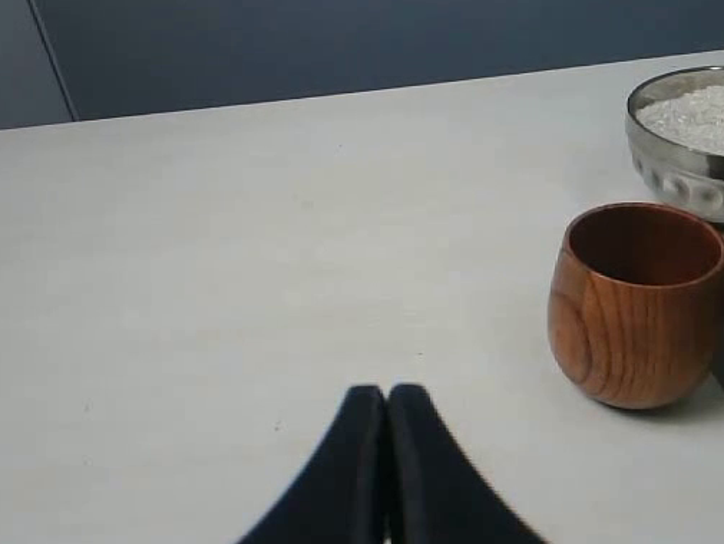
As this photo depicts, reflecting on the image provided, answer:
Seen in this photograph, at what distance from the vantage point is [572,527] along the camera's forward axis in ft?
0.94

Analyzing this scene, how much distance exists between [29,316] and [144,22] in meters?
0.58

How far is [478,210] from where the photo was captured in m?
0.48

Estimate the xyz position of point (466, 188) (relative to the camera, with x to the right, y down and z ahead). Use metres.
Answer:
(0.076, -0.060, 0.509)

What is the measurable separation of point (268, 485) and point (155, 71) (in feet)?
2.47

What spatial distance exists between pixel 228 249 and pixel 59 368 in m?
0.13

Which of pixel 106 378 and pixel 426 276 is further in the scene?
pixel 426 276

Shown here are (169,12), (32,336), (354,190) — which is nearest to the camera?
(32,336)

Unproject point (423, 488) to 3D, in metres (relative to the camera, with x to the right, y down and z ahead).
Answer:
(0.007, 0.025, 0.084)

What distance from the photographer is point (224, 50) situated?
919 millimetres

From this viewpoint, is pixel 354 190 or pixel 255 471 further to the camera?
pixel 354 190

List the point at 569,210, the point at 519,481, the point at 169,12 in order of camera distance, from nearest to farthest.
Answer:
the point at 519,481, the point at 569,210, the point at 169,12

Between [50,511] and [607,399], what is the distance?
0.821 ft

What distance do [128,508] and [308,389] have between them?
97 millimetres

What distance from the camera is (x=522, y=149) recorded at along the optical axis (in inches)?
21.58

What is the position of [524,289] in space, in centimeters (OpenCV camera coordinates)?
(9.4, 1.0, 40.9)

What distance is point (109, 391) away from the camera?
0.37 meters

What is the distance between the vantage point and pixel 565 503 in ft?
0.97

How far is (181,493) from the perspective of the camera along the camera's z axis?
318 millimetres

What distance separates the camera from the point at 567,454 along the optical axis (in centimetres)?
31.4

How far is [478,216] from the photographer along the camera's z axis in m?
0.48

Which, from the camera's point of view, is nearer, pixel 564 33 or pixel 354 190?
pixel 354 190

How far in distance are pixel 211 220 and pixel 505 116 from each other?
268 millimetres
